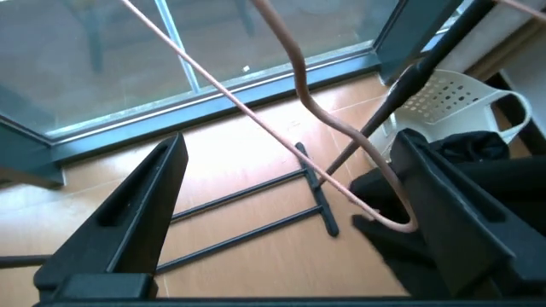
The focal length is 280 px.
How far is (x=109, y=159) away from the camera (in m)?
1.18

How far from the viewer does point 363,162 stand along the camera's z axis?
3.974 ft

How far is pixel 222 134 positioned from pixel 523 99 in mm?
1085

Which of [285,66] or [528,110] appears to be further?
[285,66]

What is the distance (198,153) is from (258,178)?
28.4cm

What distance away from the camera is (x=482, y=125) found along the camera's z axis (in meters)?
1.01

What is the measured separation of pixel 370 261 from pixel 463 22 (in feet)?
3.21

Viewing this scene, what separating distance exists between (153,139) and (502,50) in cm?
141.1

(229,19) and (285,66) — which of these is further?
(285,66)

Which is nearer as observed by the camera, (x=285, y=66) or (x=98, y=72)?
(x=98, y=72)

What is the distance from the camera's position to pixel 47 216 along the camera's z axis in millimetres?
1094

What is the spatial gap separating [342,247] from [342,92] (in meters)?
0.72

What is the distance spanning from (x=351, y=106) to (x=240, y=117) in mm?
525

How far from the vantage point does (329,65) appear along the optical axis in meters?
1.33

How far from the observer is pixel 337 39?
3.923 ft

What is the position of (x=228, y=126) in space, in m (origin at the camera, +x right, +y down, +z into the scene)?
(-0.187, -0.125, 1.250)

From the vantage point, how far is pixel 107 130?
1169 millimetres

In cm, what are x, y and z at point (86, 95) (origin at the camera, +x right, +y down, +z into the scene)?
(-65.6, -21.3, 99.0)

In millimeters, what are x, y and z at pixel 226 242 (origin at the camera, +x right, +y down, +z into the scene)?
(-165, 337, 1061)

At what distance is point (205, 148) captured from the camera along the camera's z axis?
1207mm

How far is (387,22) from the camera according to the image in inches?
46.34
